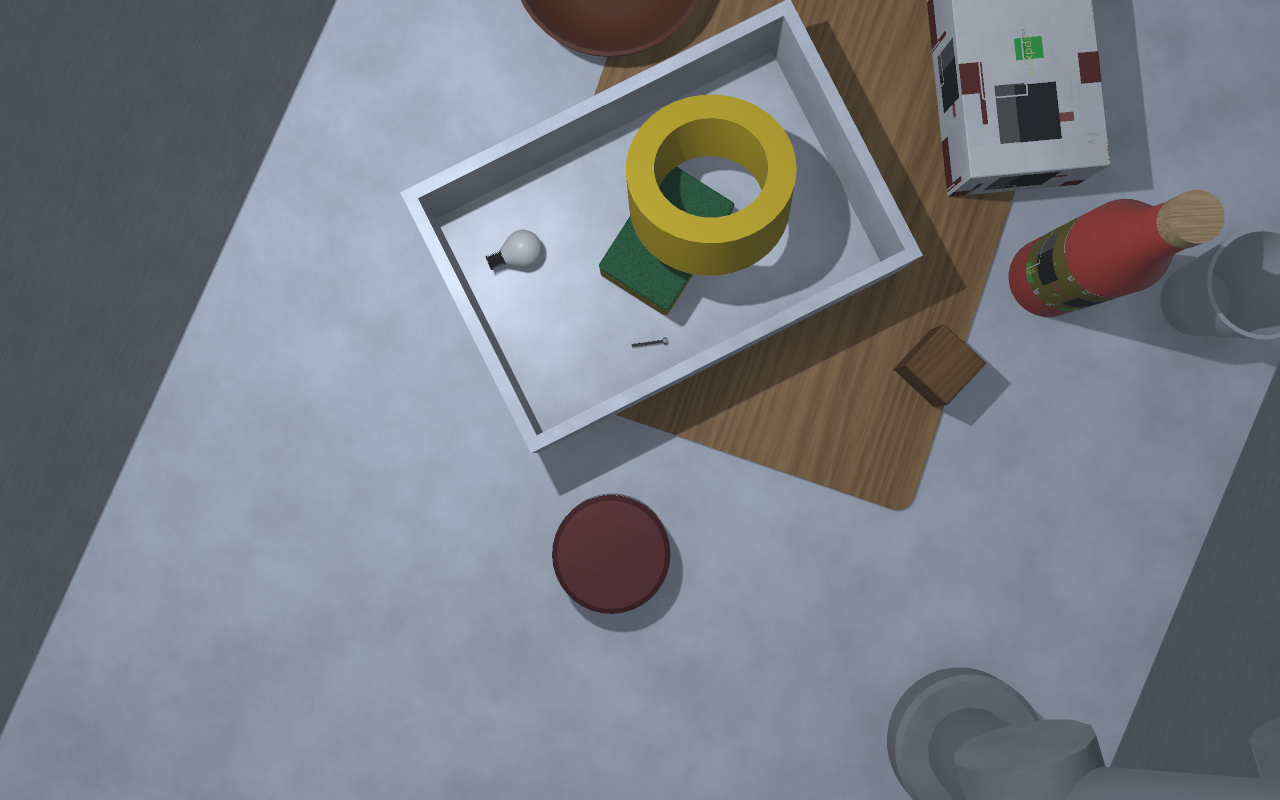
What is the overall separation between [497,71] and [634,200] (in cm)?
19.2

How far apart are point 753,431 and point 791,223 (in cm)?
15.8

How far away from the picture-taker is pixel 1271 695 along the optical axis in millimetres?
1555

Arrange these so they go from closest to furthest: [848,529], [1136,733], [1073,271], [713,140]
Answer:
[1073,271] < [713,140] < [848,529] < [1136,733]

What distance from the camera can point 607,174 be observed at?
0.863m

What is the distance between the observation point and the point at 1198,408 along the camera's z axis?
86.3 centimetres

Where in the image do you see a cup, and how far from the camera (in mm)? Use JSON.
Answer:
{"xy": [1233, 289], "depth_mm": 856}

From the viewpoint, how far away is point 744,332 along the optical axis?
786 mm

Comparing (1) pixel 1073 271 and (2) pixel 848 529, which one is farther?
(2) pixel 848 529

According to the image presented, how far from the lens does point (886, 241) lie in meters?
0.821

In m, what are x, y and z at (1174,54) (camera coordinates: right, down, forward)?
(0.405, -0.262, 0.874)

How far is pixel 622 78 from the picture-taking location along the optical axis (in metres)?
0.869

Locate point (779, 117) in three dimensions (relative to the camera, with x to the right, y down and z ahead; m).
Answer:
(0.105, -0.212, 0.865)

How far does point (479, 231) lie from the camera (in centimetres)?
86.1

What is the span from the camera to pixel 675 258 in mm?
780

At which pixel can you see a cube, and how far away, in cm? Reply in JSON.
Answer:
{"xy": [939, 366], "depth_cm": 82.0}

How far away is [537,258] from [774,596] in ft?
1.001

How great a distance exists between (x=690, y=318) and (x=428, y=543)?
257mm

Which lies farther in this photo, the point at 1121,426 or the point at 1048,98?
the point at 1121,426
